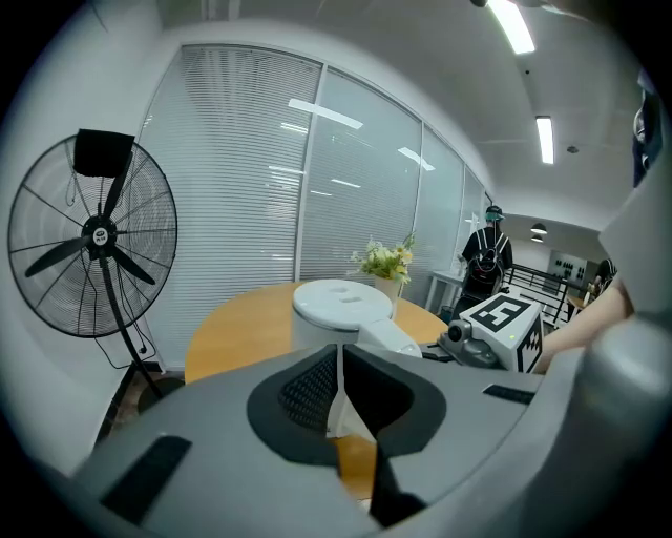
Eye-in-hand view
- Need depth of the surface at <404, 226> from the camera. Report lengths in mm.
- 1345 millimetres
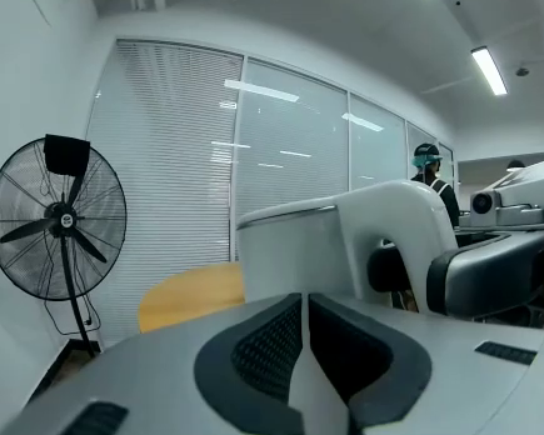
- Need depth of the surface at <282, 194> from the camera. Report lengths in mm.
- 1446 millimetres
